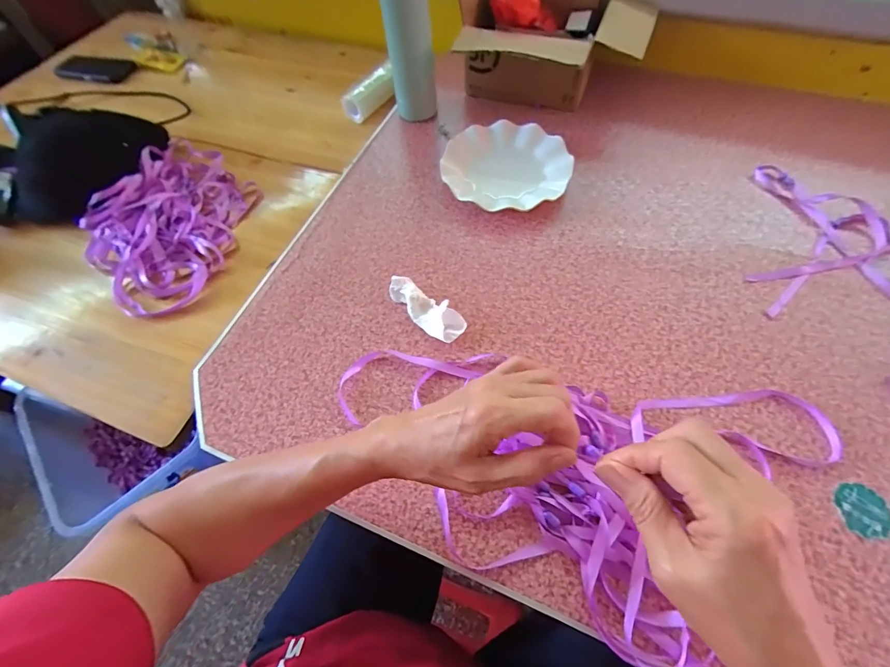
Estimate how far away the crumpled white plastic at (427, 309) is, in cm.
46.3
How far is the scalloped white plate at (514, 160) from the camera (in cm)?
56.7
